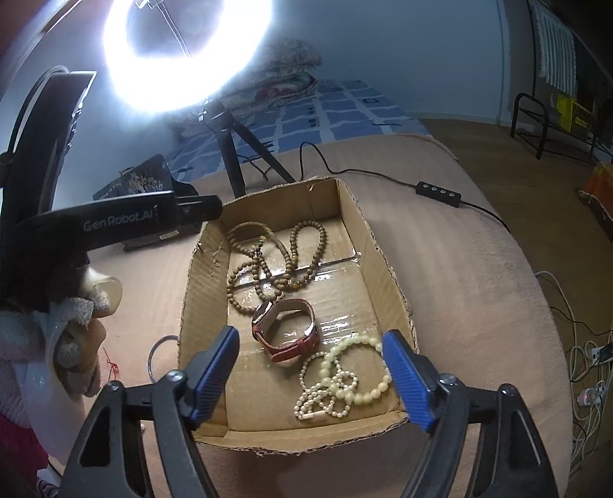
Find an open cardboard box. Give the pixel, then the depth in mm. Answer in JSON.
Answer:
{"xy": [383, 266], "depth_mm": 183}

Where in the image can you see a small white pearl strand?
[322,398]

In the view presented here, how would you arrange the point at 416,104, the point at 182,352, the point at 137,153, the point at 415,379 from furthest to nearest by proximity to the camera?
the point at 416,104
the point at 137,153
the point at 182,352
the point at 415,379

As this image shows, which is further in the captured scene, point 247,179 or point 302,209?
point 247,179

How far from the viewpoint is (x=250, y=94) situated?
825mm

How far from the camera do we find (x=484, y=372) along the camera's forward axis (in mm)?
156

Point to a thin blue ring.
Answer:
[157,356]

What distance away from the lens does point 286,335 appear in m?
0.222

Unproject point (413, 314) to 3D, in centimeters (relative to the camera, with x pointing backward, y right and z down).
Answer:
(-21.0, 10.3, 4.7)

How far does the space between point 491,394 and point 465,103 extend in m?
1.984

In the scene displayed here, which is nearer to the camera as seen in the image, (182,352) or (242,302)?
(182,352)

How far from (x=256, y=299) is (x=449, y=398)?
221mm

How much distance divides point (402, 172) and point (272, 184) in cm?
23.3

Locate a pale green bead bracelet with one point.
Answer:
[356, 368]

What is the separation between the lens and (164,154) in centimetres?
88.2

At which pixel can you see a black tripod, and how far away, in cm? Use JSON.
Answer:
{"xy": [230, 153], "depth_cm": 29.0}

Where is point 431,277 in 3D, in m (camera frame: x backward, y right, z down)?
(-0.229, 0.132, 0.012)

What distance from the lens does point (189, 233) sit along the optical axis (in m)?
0.372

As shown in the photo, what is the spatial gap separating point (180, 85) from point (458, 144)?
1.414 m

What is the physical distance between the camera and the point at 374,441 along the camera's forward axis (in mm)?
150

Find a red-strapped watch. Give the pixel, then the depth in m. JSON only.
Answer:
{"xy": [286, 331], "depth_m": 0.225}

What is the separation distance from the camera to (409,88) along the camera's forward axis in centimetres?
114.1

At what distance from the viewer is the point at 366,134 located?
49.4 cm
